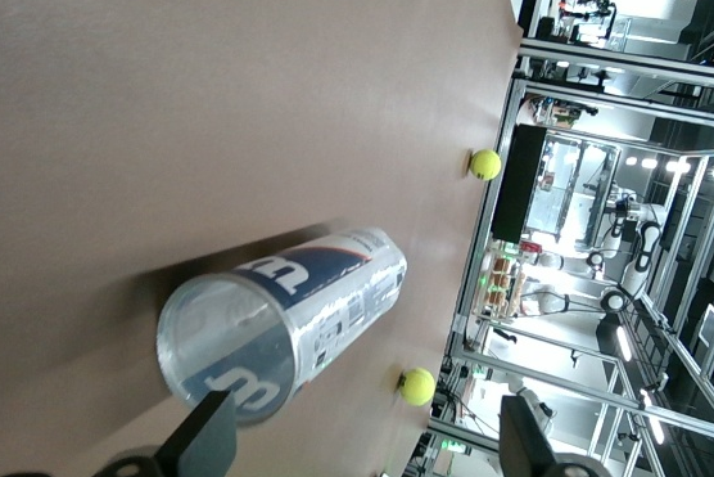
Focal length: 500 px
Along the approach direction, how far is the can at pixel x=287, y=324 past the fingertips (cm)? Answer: 6.8 cm
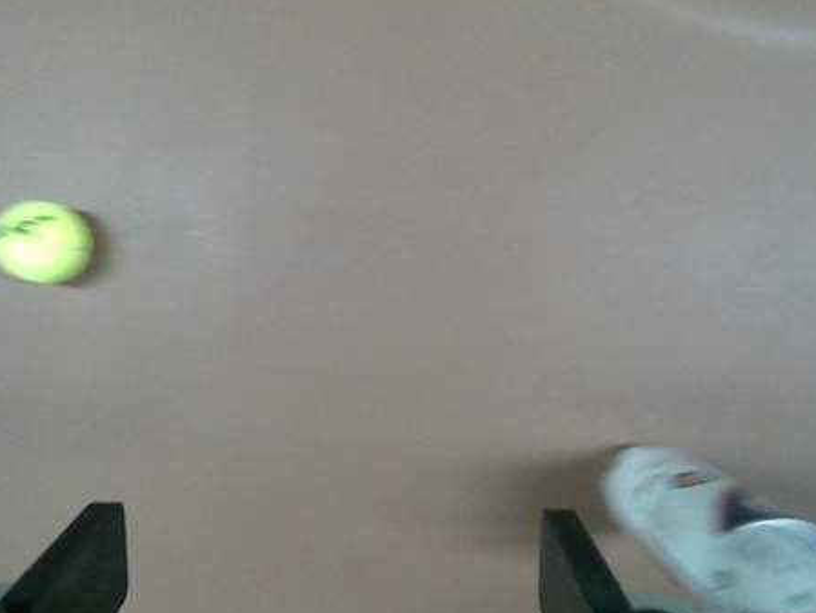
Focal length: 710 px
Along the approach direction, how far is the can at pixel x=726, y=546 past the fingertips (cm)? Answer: 22.5 cm
